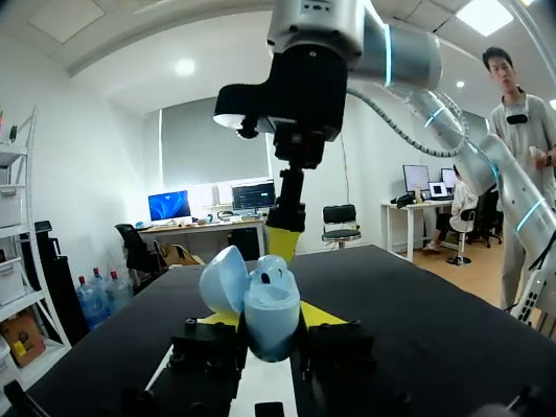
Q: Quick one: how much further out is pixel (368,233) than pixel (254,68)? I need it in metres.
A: That's about 0.58 metres.
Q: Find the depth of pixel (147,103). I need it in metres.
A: Pixel (147,103) sits about 2.46 metres away.
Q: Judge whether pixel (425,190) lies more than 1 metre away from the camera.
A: yep
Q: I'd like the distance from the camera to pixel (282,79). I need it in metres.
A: Depth: 0.16 metres.
